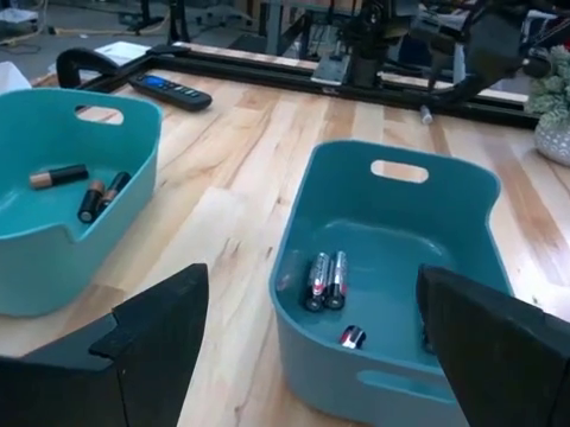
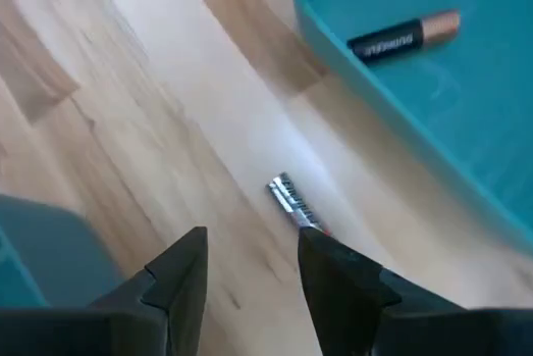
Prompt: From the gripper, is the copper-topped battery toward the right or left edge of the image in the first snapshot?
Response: Left.

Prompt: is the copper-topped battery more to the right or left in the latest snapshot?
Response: Right.

